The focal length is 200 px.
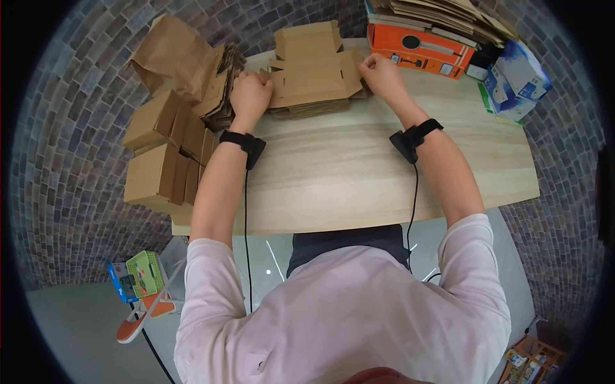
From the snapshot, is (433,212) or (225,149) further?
(433,212)

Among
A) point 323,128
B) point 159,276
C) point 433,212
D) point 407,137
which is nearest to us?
point 407,137

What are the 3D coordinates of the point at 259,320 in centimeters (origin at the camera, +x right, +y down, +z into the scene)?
(-6.4, 16.1, 21.1)

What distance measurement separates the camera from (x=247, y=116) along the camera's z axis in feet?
1.13

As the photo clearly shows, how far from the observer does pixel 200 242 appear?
0.27m

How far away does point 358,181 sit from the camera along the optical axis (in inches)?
16.45

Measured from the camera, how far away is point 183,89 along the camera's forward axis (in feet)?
1.18

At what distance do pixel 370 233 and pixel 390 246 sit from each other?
0.07 metres

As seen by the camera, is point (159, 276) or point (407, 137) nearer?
point (407, 137)

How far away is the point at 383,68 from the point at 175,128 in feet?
1.36

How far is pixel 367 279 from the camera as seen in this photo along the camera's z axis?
310mm

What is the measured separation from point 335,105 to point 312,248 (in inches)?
15.22

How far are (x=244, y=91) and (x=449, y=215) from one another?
0.45 meters

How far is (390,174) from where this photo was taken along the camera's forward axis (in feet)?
1.35

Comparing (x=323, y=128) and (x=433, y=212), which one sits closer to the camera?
(x=433, y=212)

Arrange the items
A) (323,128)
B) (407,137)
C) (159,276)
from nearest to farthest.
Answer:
(407,137) → (323,128) → (159,276)

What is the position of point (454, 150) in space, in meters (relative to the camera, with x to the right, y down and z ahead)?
(0.244, -0.077, 0.262)

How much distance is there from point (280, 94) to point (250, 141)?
0.535 feet

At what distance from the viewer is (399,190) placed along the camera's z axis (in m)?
0.40

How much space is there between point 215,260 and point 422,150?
0.38 m

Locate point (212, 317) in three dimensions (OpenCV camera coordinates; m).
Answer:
(-0.125, 0.156, 0.195)

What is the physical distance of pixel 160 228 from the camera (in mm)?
1092

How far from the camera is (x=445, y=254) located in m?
0.25
